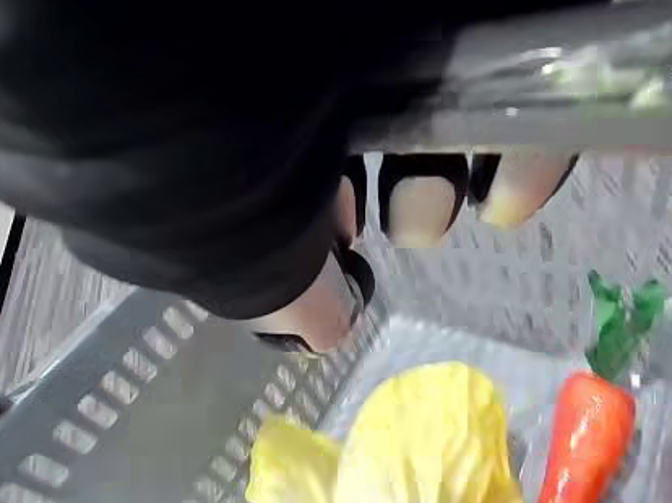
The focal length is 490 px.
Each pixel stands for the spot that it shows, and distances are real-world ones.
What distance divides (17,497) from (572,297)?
1.001 feet

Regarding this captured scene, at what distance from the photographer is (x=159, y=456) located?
0.27 metres

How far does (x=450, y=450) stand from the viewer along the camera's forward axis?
260 millimetres

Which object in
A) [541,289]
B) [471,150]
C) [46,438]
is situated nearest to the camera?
[471,150]

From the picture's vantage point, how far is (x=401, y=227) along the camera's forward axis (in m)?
0.10

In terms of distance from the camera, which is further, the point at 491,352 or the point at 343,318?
the point at 491,352

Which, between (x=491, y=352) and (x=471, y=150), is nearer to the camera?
(x=471, y=150)

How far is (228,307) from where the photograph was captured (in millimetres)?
86

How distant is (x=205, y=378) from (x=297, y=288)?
0.22 meters

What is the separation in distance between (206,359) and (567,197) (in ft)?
0.70

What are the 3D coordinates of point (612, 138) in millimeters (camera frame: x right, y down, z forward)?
(28, -11, 50)

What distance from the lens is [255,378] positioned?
0.993 feet

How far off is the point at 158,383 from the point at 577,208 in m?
0.24

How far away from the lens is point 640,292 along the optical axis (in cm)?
26.7

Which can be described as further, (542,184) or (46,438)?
(46,438)

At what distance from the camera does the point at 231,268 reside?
71 mm

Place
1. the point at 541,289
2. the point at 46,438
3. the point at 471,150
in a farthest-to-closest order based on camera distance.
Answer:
the point at 541,289 > the point at 46,438 > the point at 471,150

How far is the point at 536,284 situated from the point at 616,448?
0.10 meters

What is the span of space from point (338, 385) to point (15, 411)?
7.92 inches

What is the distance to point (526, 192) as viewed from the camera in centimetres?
9.8

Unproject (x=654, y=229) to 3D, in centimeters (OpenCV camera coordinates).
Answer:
(15.3, -1.1, 24.0)

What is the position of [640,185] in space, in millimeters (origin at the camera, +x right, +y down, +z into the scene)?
(139, -30, 228)

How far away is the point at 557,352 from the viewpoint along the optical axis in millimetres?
320
